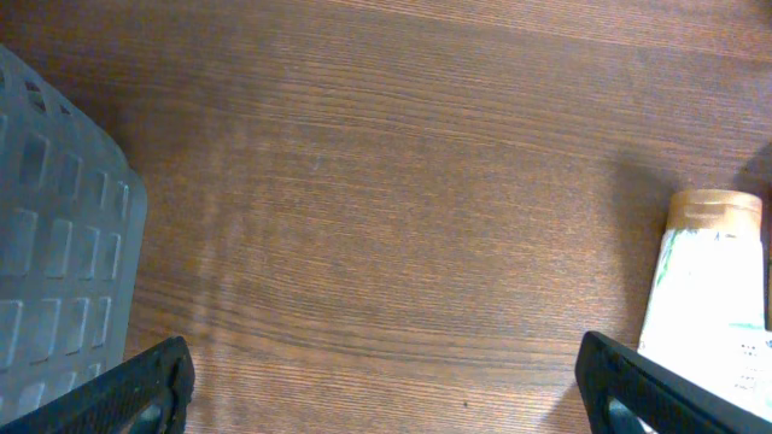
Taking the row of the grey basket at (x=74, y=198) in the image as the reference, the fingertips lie below it.
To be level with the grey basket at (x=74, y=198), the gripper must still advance 0.112 m.
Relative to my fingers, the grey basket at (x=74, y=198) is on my left.
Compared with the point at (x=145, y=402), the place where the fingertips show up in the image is higher.
